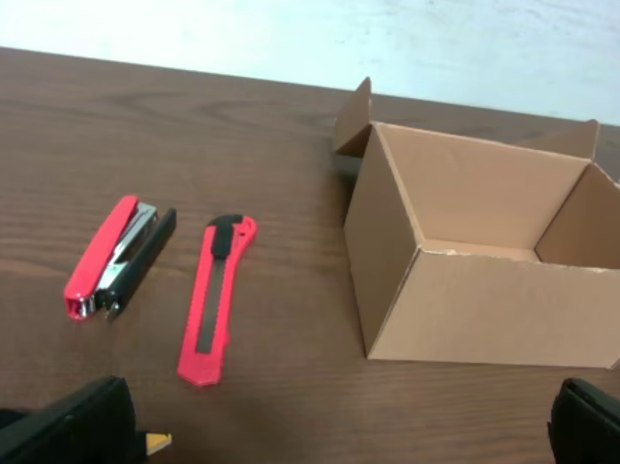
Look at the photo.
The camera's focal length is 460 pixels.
Q: Say whether the red utility knife at pixel (230,230) is less than 110 mm from the pincer tips. Return a boolean.
A: false
